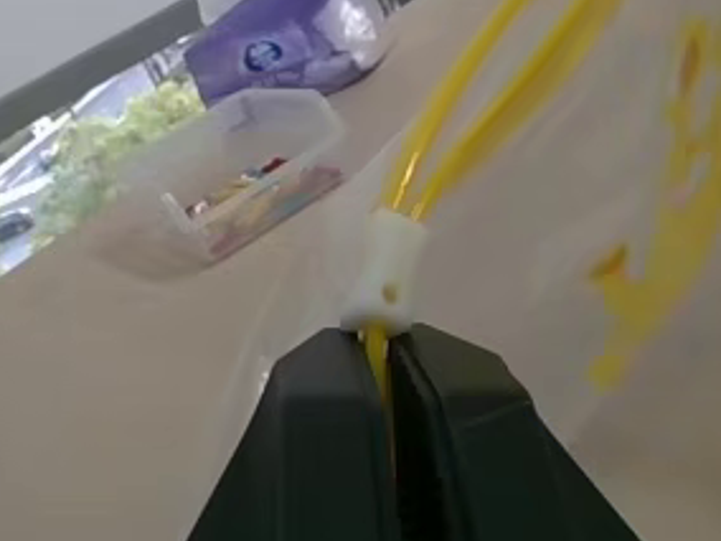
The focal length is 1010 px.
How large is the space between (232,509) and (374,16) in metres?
0.570

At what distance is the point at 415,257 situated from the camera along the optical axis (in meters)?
0.102

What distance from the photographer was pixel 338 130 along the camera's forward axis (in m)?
0.477

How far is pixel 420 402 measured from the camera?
80mm

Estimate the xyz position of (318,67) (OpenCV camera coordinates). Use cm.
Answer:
(-2.6, -12.2, 60.0)

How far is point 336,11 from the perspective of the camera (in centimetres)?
59.8

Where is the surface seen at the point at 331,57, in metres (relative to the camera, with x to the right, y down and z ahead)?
(-0.018, -0.127, 0.598)

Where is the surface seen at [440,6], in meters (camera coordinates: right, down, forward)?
(0.055, -0.185, 0.707)

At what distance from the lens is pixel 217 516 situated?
2.75 inches

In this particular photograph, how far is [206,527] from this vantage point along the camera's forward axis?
2.74 inches

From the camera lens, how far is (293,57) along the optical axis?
599 millimetres

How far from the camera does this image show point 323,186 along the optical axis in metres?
0.474

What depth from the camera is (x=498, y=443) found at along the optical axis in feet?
0.243
